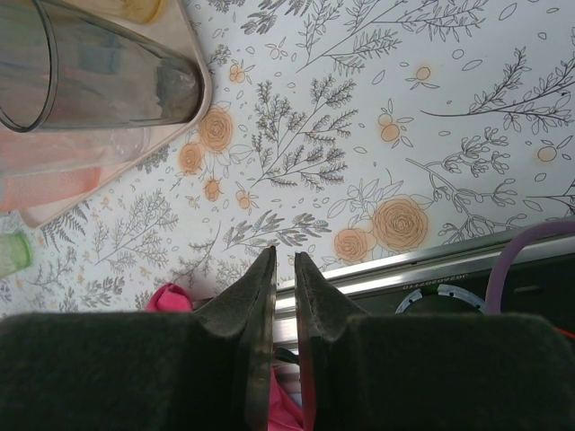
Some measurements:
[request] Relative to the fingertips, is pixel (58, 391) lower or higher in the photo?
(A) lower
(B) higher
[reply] A
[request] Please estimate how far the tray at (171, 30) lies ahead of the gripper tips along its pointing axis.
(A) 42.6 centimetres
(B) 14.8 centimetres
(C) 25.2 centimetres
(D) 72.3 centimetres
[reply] C
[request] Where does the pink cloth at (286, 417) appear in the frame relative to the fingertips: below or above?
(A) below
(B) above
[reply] A
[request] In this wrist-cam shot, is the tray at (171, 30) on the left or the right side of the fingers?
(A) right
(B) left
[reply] B
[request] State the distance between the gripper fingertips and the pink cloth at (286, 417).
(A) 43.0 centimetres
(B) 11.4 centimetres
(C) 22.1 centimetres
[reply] C
